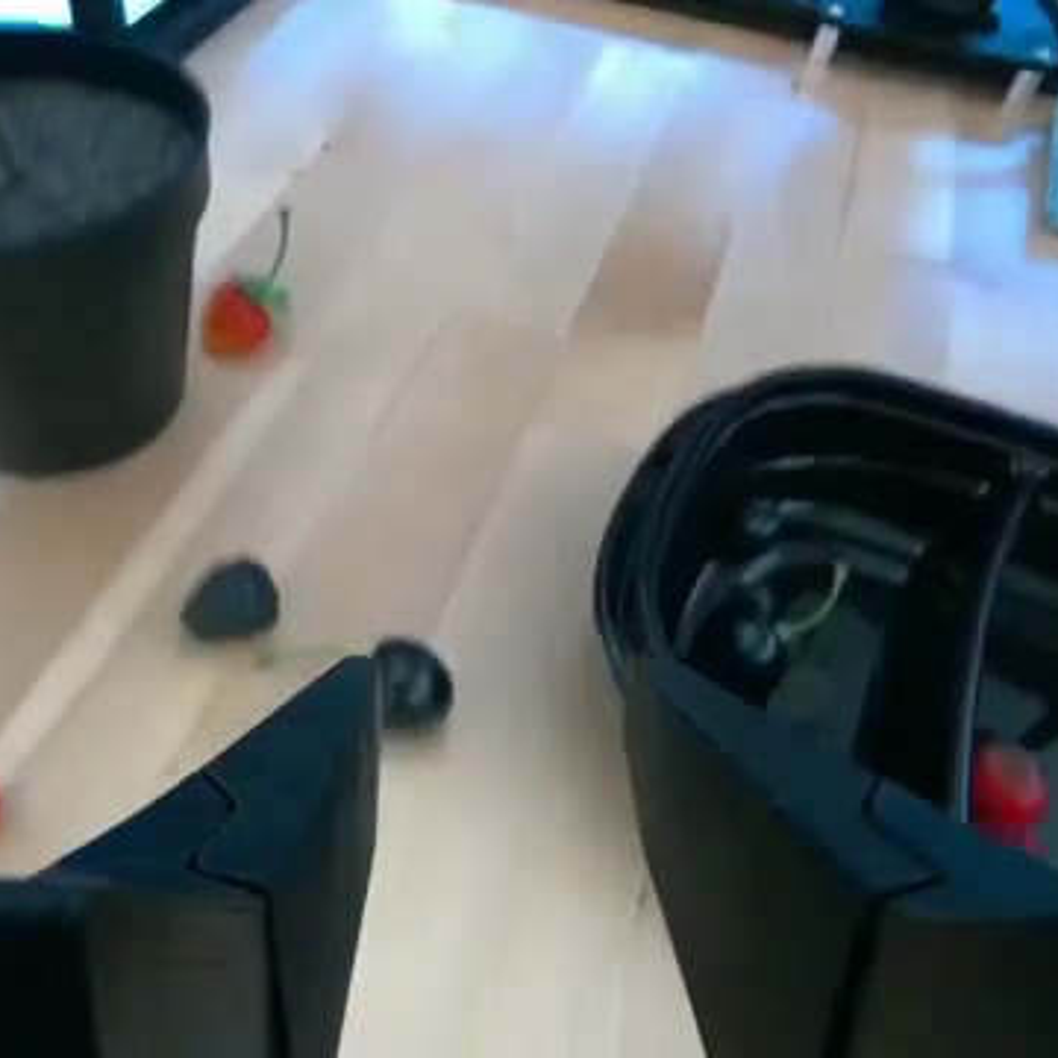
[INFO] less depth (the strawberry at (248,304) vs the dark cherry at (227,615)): The dark cherry.
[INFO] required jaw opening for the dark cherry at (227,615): 2.5 centimeters.
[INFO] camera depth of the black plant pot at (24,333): 24.5 centimeters.
